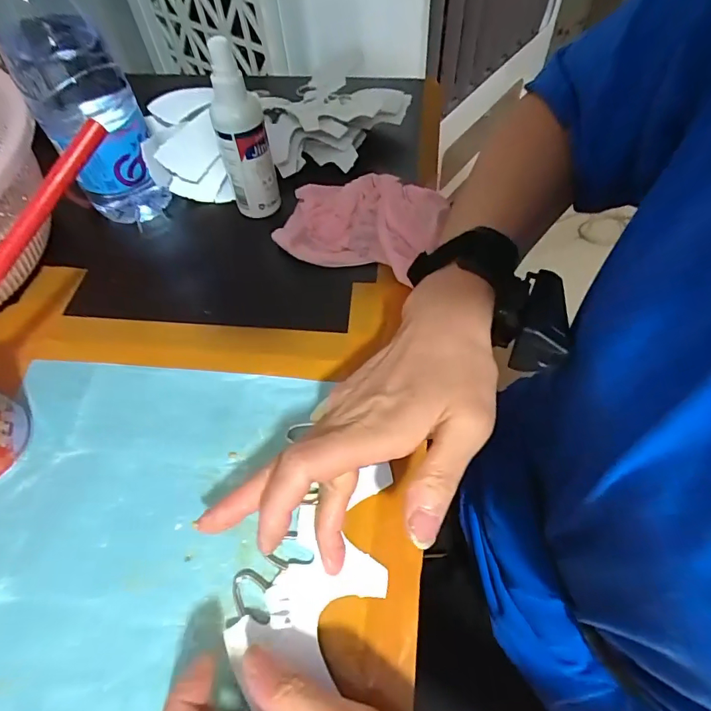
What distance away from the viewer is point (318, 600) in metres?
0.241

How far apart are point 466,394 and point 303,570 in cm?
13.2

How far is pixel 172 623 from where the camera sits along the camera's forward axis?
24.5 cm

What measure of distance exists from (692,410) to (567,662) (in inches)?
10.35

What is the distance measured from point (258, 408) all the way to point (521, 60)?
3.117 feet

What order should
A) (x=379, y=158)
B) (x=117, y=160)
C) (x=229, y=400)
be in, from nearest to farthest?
(x=229, y=400)
(x=117, y=160)
(x=379, y=158)

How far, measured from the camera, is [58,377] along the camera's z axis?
0.332 metres

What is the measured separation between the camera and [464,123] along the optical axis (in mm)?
858

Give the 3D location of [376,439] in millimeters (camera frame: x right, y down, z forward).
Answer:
(10, 39, 213)

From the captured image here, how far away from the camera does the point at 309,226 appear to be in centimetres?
39.1

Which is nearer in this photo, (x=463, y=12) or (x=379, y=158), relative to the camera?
(x=379, y=158)

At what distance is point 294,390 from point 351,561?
0.118 meters

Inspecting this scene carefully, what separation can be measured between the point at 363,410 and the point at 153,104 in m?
0.399

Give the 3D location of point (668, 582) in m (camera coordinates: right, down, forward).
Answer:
(0.131, 0.095, 0.189)

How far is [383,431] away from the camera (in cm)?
21.4

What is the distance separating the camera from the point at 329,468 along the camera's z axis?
20.8cm

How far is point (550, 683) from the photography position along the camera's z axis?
13.72 inches

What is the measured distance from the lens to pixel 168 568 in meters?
0.260

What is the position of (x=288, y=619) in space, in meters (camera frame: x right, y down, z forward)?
(-0.035, 0.136, 0.235)

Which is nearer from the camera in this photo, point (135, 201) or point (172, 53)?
point (135, 201)

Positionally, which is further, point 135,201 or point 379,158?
point 379,158

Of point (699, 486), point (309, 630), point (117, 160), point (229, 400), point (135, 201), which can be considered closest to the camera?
point (699, 486)

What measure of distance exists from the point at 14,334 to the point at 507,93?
3.193 feet
